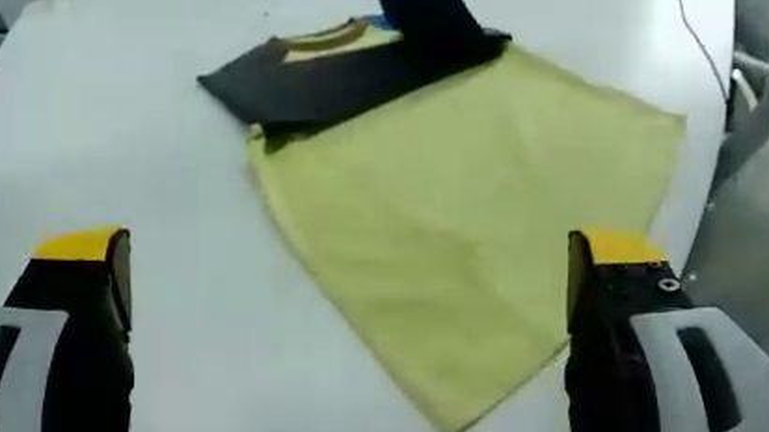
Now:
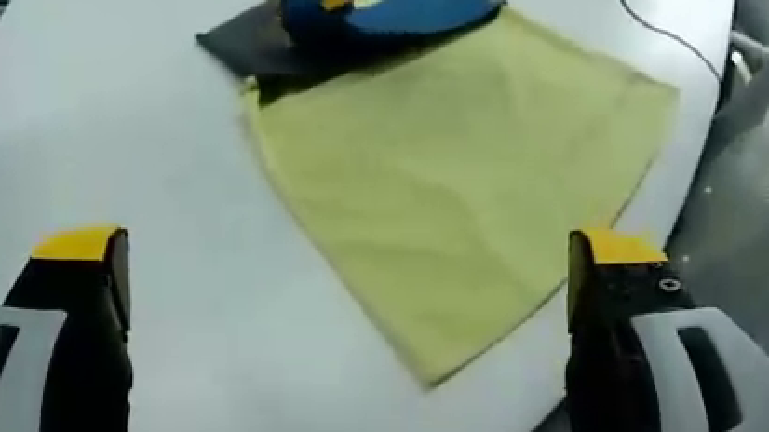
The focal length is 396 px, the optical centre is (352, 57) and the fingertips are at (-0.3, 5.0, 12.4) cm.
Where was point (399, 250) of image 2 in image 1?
[412, 302]
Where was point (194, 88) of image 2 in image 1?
[197, 132]
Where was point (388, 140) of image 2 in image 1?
[396, 187]
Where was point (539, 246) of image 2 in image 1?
[551, 291]
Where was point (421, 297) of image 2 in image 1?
[436, 349]
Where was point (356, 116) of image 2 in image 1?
[364, 162]
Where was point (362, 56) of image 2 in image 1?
[367, 99]
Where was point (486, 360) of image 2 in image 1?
[503, 410]
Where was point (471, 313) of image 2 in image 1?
[485, 363]
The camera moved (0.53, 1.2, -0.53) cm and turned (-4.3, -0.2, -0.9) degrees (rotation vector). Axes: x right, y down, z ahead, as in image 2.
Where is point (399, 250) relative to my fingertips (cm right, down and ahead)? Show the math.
Same point in image 1: (412, 302)
Lens distortion: too large to triangulate
Depth by eye ≈ 19.4 cm
Right of the camera ≈ 2.5 cm
Down from the camera ≈ 10.4 cm
Offset = (right, down, depth) − fingertips = (2.5, 10.4, 19.4) − (-0.3, 5.0, 12.4) = (2.8, 5.4, 7.0) cm
Between the fingers? no
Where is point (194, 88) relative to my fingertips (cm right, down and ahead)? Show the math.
Same point in image 1: (197, 132)
Lens distortion: too large to triangulate
Depth by eye ≈ 33.1 cm
Right of the camera ≈ -14.0 cm
Down from the camera ≈ 2.7 cm
Offset = (right, down, depth) − fingertips = (-14.0, 2.7, 33.1) − (-0.3, 5.0, 12.4) = (-13.7, -2.3, 20.7) cm
Between the fingers? no
